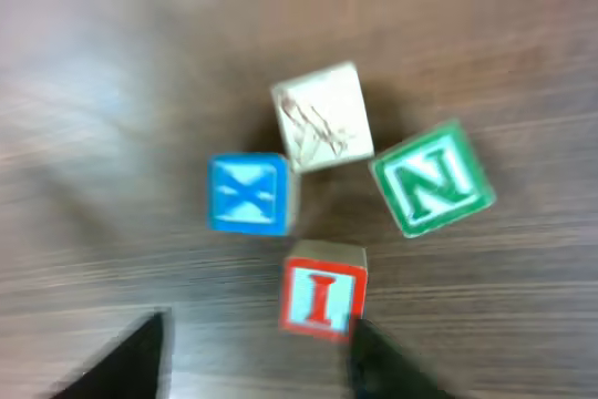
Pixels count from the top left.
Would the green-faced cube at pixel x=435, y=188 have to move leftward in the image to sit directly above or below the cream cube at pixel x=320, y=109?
Yes
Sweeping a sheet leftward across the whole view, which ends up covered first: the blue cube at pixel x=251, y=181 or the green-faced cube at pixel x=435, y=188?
The green-faced cube
